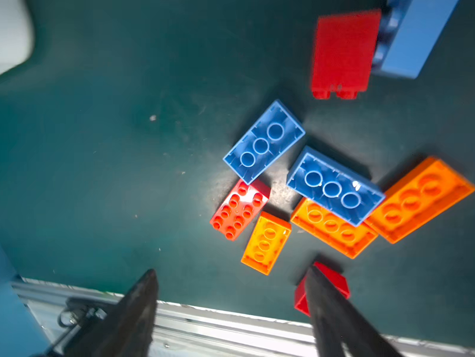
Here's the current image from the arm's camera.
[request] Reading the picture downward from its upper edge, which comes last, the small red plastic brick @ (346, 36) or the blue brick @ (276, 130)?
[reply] The blue brick.
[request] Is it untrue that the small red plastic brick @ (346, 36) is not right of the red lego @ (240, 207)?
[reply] Yes.
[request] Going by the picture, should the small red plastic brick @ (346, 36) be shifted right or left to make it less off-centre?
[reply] Left.
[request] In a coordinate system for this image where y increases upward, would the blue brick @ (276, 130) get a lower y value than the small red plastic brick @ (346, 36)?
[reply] Yes.
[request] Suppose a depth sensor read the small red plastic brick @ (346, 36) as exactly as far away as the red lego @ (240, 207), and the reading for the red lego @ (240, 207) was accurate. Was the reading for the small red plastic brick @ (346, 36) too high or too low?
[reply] Too high.
